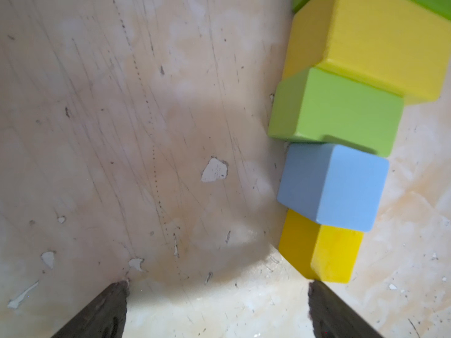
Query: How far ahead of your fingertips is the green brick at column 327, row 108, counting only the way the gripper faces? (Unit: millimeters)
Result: approximately 20 mm
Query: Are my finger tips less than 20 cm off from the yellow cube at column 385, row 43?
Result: yes
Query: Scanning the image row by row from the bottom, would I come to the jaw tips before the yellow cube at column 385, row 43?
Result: yes
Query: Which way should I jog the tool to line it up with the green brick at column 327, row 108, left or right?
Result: right
